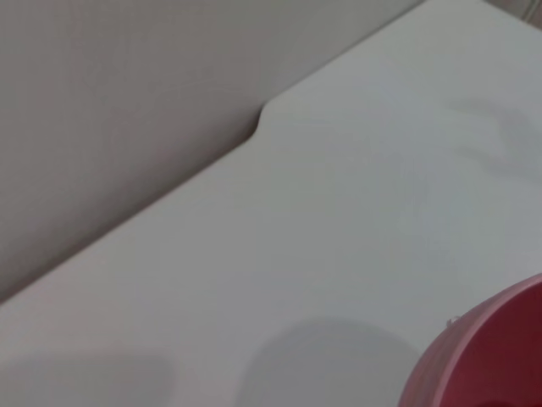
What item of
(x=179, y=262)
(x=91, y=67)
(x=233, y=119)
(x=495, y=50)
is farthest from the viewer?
(x=495, y=50)

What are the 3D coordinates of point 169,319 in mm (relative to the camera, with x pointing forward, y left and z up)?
(343, 63, -75)

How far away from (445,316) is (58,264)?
0.290m

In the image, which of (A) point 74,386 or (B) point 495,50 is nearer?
(A) point 74,386

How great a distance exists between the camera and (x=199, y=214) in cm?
40.2

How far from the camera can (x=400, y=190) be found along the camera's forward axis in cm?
44.4

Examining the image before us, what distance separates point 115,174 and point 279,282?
14.6 centimetres

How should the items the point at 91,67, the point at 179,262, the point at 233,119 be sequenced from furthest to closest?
the point at 233,119 → the point at 179,262 → the point at 91,67

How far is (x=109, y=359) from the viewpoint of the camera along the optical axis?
321mm

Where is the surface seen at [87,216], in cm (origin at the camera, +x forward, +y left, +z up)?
(39.2, 13.4, -0.8)

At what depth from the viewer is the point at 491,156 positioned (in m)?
0.488

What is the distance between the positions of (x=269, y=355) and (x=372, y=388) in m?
0.068

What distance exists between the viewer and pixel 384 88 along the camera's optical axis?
53.4 centimetres

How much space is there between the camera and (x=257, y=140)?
18.24 inches

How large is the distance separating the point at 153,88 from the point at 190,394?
8.02 inches

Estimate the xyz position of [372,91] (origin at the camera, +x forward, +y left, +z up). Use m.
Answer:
(0.529, -0.109, 0.117)

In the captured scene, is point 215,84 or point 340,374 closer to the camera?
point 340,374

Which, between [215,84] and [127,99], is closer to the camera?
[127,99]

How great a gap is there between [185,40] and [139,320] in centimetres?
19.1

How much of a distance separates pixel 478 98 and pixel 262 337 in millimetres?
361

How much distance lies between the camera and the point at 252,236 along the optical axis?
1.291 ft

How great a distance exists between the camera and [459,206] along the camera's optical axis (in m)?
0.441

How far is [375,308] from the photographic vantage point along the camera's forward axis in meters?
0.367
